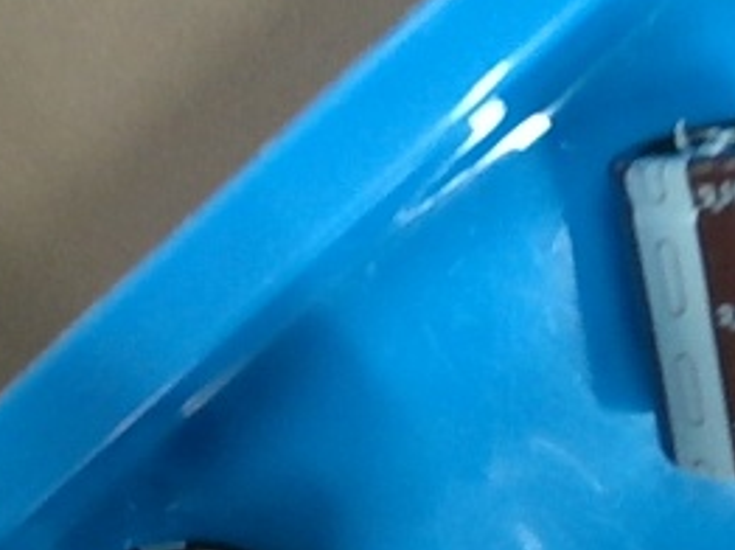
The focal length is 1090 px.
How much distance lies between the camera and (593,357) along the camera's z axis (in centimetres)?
17.2

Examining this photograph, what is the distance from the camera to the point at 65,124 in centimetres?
16.2

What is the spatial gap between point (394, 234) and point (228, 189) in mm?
40

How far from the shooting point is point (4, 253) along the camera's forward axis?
165 mm

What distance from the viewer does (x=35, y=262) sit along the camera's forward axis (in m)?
0.166

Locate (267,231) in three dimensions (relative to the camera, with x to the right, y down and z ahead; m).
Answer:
(-0.012, -0.005, 0.131)

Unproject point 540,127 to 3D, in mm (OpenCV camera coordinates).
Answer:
(25, -21, 163)

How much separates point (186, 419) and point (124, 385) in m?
0.036

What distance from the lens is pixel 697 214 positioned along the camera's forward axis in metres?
0.141

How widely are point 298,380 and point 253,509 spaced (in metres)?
0.023

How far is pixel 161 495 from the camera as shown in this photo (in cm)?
17.0

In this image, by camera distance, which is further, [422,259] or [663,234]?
[422,259]

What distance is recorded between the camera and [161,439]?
16.8 cm

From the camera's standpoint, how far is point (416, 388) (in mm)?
170

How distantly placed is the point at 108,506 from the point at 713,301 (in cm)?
9.6

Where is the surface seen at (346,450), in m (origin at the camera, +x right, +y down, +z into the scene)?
(-0.003, 0.028, 0.171)

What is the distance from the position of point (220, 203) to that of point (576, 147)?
60 millimetres

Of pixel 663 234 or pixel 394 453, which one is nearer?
pixel 663 234

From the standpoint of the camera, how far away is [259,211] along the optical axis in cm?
13.0

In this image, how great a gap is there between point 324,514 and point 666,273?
0.218ft
